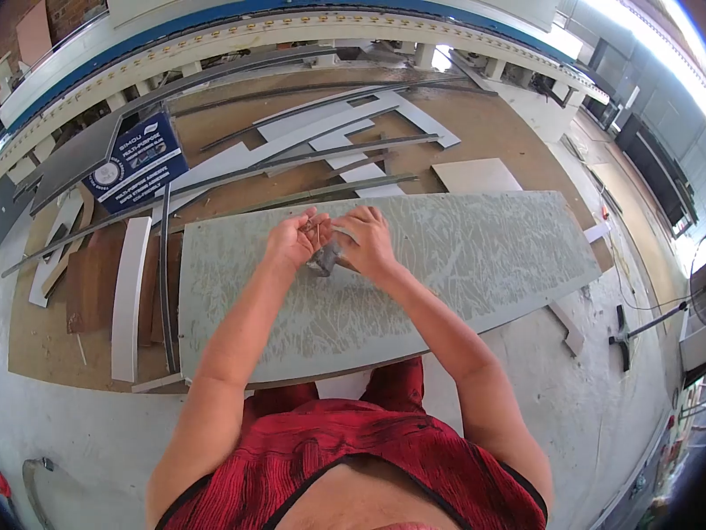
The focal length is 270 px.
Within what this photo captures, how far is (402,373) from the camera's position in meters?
0.597

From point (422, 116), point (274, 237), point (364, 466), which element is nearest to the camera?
point (364, 466)

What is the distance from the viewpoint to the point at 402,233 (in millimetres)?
599

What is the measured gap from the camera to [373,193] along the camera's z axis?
0.660 meters

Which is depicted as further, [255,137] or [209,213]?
[255,137]

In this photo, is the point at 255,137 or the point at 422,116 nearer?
the point at 255,137

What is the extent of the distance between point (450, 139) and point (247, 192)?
674 millimetres

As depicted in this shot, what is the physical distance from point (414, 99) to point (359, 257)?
93.0 centimetres

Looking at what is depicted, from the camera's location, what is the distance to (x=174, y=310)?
0.488 m

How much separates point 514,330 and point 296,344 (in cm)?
122.6

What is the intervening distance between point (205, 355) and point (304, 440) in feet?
0.558

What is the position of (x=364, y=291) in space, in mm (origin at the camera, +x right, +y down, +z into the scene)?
(23, 51, 527)

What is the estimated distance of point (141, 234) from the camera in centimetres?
50.9

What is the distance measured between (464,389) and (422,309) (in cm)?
13.3

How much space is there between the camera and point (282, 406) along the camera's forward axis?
0.483m

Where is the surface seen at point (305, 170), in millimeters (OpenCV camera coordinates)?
(-129, -261, 714)

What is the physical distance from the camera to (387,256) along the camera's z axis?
1.308 feet

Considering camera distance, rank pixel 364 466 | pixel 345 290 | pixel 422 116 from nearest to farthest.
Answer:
pixel 364 466 < pixel 345 290 < pixel 422 116

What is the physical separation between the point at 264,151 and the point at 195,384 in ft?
2.101

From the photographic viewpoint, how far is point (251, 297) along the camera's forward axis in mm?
356

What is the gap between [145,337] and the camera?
458mm

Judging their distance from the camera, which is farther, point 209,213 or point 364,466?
point 209,213

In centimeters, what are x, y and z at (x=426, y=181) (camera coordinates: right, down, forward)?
(20.8, -23.2, 71.6)
